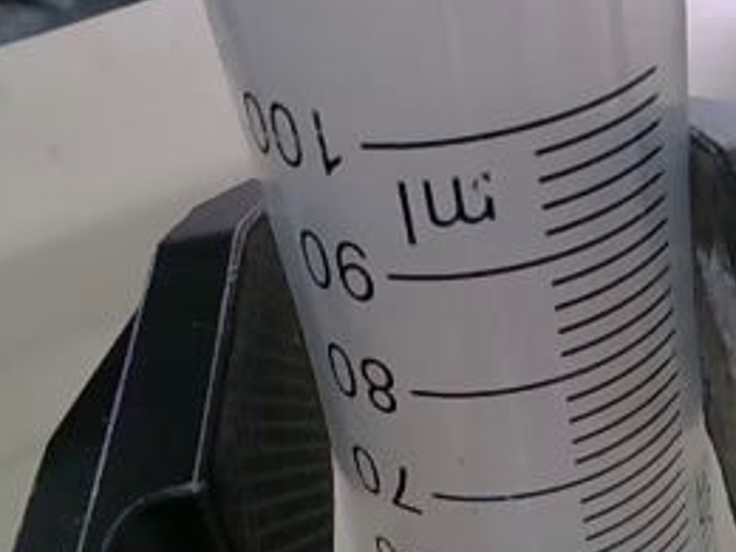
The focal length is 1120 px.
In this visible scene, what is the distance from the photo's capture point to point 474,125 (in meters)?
0.073

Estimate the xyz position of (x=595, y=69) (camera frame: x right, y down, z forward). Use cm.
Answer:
(1.5, -1.4, 7.3)

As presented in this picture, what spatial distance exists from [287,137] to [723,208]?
30 mm

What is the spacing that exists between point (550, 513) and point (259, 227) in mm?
32

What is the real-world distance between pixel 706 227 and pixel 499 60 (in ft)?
0.073

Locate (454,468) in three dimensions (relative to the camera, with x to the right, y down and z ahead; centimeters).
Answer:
(0.7, 1.5, 8.8)

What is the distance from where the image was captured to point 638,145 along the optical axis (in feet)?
0.253

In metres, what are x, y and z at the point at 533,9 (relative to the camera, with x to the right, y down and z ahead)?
(0.011, -0.017, 0.070)

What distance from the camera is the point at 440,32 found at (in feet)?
0.229

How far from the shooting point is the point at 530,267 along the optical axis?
0.078 meters

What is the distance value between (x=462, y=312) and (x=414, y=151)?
0.51 inches

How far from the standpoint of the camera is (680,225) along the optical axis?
8.4cm

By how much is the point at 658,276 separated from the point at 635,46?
0.060 feet

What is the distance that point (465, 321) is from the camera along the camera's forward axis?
8.0 centimetres

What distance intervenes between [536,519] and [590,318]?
0.061 ft

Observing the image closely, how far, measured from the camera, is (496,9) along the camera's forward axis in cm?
6.9

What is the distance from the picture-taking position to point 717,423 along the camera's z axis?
0.303ft

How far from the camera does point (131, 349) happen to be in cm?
7.3
